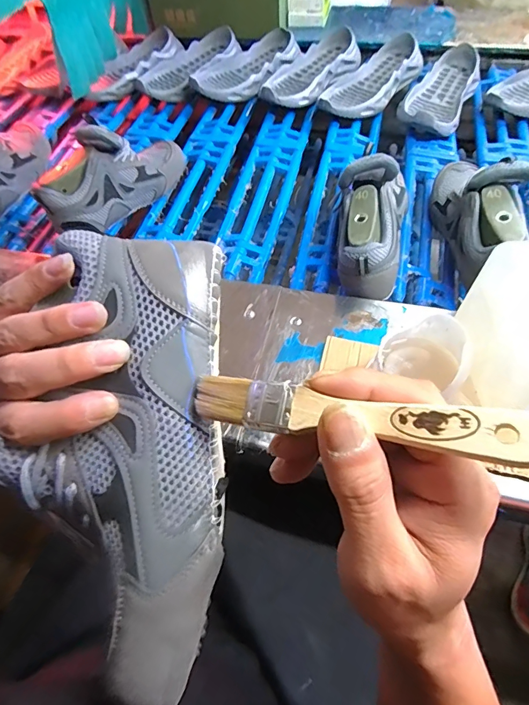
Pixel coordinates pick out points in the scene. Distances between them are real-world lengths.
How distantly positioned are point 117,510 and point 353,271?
41.1 cm

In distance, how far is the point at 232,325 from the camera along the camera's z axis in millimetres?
537

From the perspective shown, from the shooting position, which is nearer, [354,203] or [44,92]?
[354,203]

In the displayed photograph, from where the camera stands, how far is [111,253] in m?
0.243

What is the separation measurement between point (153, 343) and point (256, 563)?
40.3 cm

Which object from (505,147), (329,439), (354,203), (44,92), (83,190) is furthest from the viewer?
(44,92)

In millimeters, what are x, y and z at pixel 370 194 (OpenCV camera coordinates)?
(138, -206, 534)

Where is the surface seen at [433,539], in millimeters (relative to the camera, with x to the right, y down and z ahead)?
(71, 79, 173)

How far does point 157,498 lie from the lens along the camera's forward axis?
8.47 inches

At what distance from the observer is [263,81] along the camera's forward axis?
35.24 inches

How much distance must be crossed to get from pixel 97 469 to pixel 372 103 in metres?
0.889

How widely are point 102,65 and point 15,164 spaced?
0.363m

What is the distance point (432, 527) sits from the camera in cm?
17.4

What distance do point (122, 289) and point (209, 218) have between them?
79.1cm

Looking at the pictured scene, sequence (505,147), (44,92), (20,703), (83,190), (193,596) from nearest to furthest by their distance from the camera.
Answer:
(193,596) < (20,703) < (83,190) < (505,147) < (44,92)

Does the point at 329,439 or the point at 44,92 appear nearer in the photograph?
the point at 329,439

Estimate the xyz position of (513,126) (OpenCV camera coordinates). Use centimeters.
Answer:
(50.9, -46.1, 83.5)

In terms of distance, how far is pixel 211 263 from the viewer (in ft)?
0.820

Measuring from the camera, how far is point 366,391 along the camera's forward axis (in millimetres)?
185

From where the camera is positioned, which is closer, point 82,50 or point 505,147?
point 505,147

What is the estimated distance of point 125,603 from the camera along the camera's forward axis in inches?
8.21

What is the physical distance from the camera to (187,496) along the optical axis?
220 mm

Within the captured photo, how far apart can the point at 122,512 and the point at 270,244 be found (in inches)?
20.67
